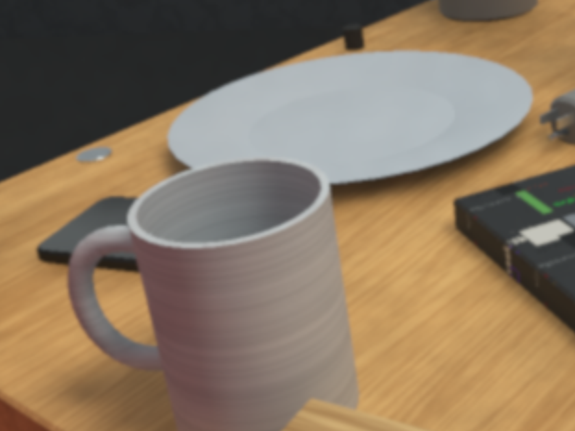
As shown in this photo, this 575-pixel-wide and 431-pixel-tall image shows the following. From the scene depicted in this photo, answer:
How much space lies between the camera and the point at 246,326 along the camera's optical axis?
1.072ft

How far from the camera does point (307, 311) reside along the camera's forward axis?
33.4 centimetres

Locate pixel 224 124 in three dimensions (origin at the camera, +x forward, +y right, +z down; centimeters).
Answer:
(66.2, -4.4, -6.4)

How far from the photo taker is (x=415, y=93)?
68.1cm

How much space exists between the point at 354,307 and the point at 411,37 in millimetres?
444

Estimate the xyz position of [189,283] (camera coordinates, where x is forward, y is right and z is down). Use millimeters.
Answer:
(322, -33, 23)

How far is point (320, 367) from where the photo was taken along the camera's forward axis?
34.6 centimetres

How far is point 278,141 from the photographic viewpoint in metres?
0.63

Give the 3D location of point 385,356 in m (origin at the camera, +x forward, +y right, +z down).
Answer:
(0.402, 0.042, 0.060)

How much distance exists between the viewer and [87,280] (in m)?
0.38

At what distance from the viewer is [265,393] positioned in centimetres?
33.9

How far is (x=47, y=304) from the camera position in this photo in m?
0.49

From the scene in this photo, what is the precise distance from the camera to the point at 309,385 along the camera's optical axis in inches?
13.57
